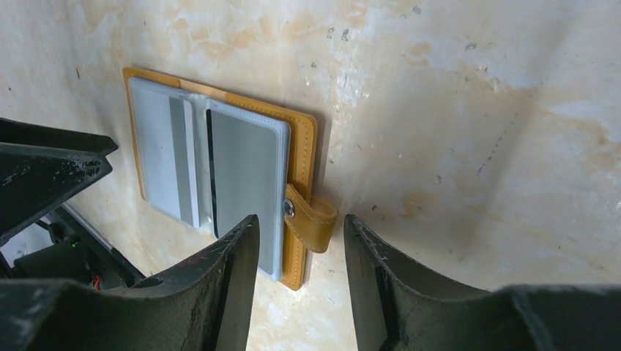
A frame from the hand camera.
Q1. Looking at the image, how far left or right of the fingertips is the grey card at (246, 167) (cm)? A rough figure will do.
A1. left 3

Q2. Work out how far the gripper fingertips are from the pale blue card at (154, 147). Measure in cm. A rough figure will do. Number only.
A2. 12

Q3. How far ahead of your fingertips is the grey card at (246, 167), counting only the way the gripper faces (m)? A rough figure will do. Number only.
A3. 0.03

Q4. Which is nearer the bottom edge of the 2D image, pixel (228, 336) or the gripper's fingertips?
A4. pixel (228, 336)

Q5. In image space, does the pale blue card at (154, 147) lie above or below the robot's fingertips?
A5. above

